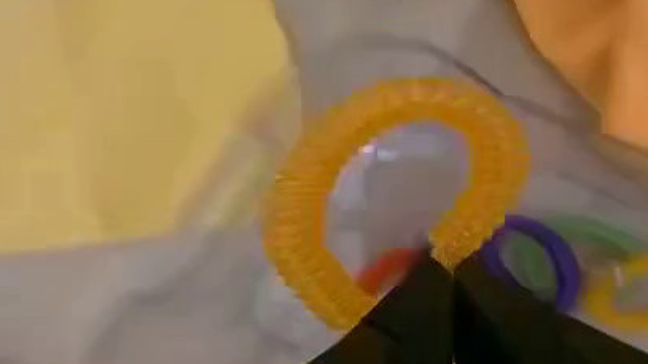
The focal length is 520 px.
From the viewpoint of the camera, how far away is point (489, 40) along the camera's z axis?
0.229m

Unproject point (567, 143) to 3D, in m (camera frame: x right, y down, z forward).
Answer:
(0.110, -0.017, 0.221)

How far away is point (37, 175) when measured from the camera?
241 mm

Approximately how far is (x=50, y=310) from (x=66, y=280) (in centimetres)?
1.6

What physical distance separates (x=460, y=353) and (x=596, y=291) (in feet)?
0.527

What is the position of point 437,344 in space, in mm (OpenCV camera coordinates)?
(15, 21, 64)

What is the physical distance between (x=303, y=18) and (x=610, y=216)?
16.4cm

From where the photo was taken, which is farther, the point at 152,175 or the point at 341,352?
the point at 152,175

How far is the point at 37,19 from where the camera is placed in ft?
0.796

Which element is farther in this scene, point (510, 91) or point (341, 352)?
point (510, 91)

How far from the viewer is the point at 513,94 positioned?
225 millimetres

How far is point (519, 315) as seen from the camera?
7.1cm

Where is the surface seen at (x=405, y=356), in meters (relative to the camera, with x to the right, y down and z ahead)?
(0.010, 0.021, 0.061)

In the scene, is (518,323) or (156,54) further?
(156,54)

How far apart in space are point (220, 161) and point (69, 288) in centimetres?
9.1

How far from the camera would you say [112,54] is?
0.239 metres

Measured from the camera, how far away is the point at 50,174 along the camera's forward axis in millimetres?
241

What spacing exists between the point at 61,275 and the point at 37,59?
0.097m

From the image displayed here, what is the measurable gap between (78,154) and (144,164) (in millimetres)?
28

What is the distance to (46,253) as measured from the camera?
0.806 feet

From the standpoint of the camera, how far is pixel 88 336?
246 millimetres
